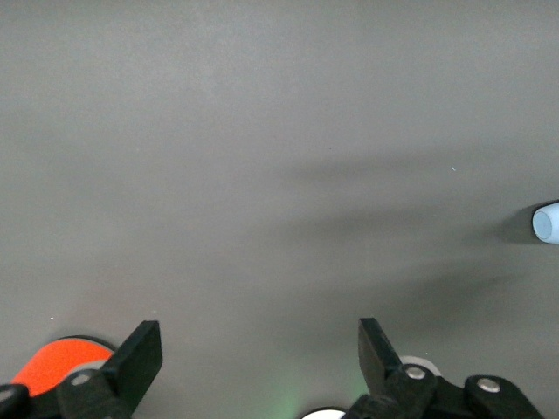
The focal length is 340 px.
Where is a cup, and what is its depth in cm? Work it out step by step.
Pixel: (546, 223)
Edge pixels: (545, 205), (545, 243)
Apparent size = 243 − 205 = 38 px
Real size ≈ 5.8 cm
Depth = focal length × real size ÷ apparent size = 340 × 5.8 ÷ 38 = 51.9 cm
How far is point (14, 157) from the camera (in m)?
0.508
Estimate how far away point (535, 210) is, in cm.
53.8
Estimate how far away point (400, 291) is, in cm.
58.5
